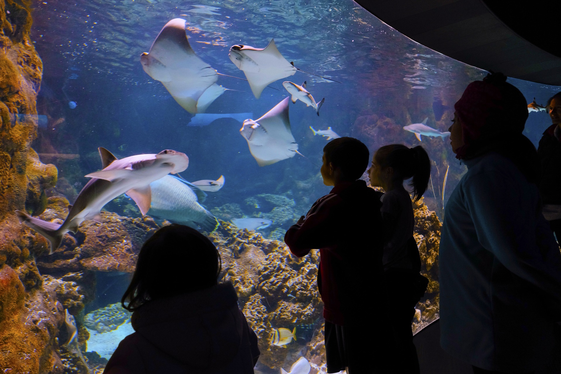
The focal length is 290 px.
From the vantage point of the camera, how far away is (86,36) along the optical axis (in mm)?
13656

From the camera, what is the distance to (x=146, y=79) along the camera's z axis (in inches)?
800

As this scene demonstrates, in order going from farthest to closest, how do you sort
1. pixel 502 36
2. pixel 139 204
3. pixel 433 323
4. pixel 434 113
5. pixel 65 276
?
pixel 434 113 > pixel 65 276 > pixel 502 36 > pixel 139 204 > pixel 433 323

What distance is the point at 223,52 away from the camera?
55.5ft

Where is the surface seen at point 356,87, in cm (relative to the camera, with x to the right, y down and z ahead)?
(598, -788, 2262)

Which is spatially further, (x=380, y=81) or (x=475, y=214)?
(x=380, y=81)

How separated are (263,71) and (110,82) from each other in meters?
20.4

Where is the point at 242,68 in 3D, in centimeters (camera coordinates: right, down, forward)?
(-59, -185, 446)

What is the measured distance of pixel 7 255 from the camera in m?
3.03

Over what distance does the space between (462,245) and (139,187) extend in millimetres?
2588

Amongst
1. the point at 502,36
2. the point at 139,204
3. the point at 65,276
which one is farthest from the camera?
the point at 65,276

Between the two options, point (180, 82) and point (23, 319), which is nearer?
point (23, 319)

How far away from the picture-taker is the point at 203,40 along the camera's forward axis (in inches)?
567

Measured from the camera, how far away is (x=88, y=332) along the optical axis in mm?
5449

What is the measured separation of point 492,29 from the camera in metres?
3.43

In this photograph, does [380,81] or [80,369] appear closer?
[80,369]

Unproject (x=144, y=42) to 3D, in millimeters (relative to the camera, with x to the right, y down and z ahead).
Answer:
(-7038, -7475, 14758)

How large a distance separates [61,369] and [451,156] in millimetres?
17804

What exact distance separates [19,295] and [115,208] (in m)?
9.47

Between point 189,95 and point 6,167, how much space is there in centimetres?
230

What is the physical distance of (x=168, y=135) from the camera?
23.9 meters

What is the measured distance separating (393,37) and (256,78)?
8707mm

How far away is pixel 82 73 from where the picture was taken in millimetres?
17391
